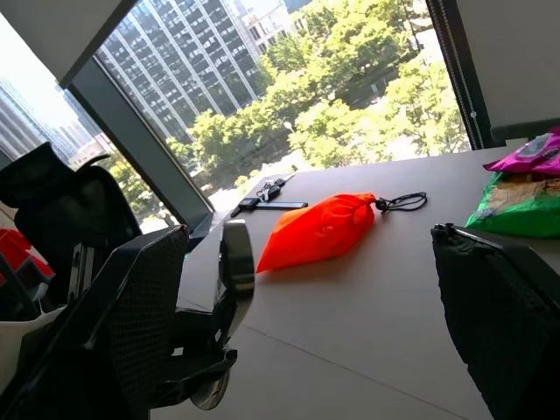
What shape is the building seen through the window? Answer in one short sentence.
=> It is a tall, boxy block with a grid of windows.
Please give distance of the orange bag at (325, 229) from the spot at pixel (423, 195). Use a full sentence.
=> Between the orange bag at (325, 229) and the spot at pixel (423, 195), the distance is 15.7cm.
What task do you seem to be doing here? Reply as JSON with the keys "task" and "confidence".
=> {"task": "reaching toward items on a table, possibly to pick one up", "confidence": "low"}
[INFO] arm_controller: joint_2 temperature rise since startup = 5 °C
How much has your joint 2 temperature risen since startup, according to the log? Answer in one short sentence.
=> Joint 2 has warmed by 5 °C since startup.
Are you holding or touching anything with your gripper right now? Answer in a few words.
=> Nothing that I can see.
